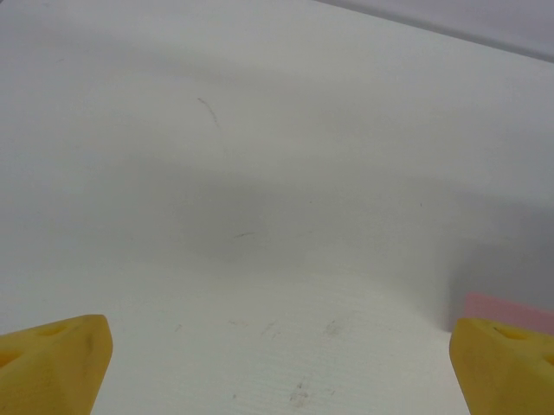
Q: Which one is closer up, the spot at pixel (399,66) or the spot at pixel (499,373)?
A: the spot at pixel (499,373)
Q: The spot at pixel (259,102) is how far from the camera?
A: around 34.4 centimetres
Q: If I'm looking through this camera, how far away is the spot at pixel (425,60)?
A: around 40.8 centimetres
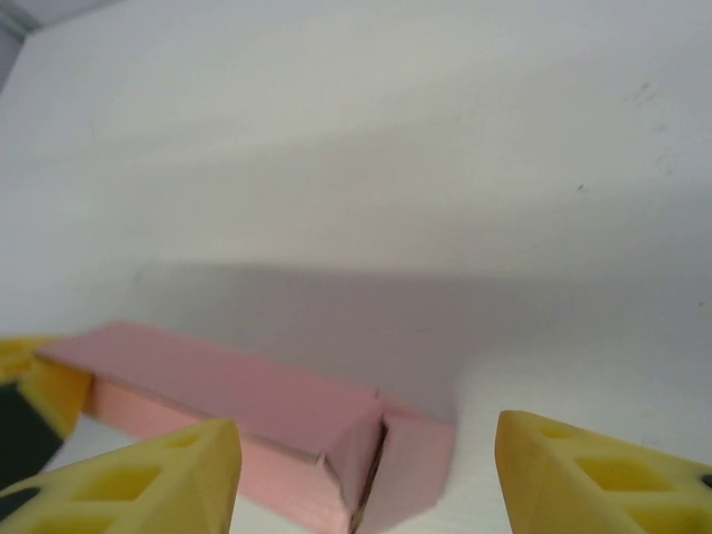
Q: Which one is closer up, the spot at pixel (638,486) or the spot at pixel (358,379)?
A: the spot at pixel (638,486)
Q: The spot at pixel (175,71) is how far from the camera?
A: around 44.1 centimetres
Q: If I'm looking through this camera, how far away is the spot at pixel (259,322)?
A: around 29.5 centimetres
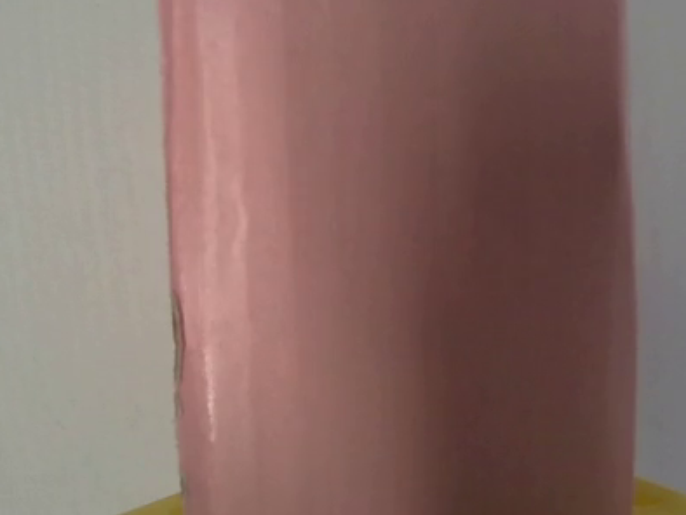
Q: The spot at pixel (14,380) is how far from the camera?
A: around 15.9 centimetres
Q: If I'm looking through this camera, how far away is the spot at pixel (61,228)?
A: around 15.7 centimetres
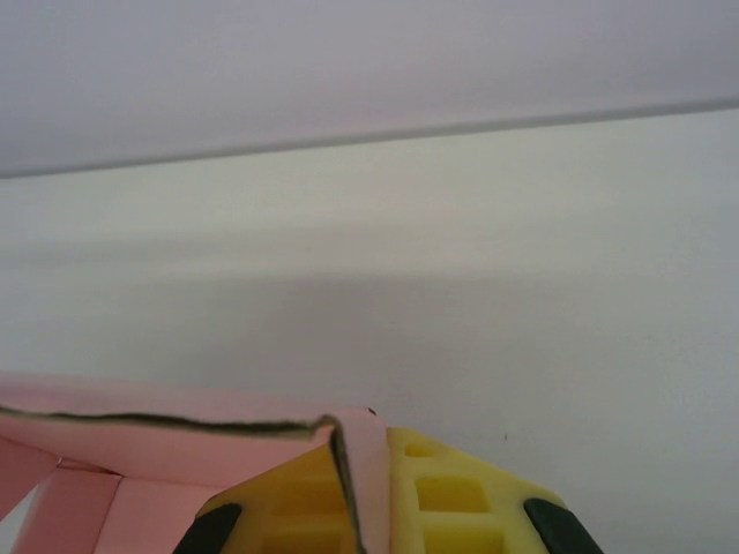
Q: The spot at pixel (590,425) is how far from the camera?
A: around 21.1 centimetres
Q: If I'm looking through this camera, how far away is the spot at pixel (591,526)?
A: around 18.5 centimetres
